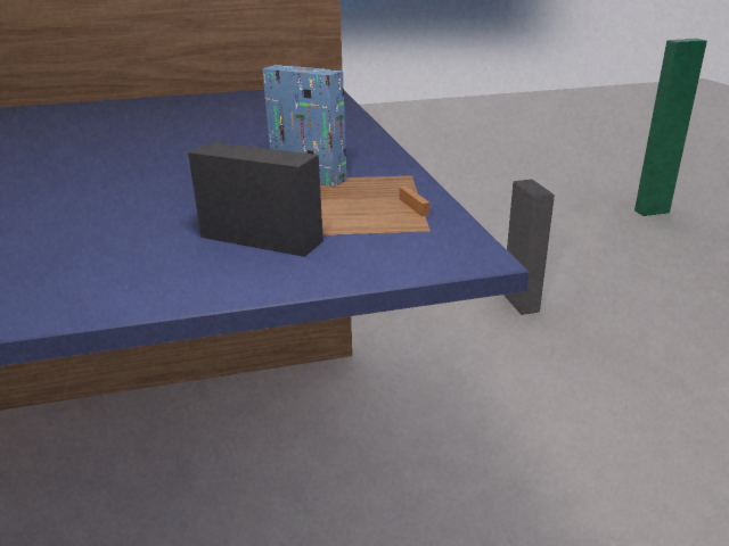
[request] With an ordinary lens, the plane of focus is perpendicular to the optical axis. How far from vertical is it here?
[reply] 28°
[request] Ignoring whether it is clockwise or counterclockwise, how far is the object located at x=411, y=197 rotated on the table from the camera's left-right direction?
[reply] 67°
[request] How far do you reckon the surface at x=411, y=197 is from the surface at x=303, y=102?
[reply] 23 cm
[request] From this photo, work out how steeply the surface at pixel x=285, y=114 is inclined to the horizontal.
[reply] 90°
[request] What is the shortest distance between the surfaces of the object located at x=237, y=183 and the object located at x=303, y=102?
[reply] 19 cm
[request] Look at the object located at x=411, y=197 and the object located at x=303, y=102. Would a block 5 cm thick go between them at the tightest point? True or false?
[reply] true
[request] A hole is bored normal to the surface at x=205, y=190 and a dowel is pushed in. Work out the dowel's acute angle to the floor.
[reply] 0°
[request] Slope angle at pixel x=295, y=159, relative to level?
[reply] 1°
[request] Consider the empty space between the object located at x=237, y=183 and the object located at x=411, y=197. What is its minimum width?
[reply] 16 cm
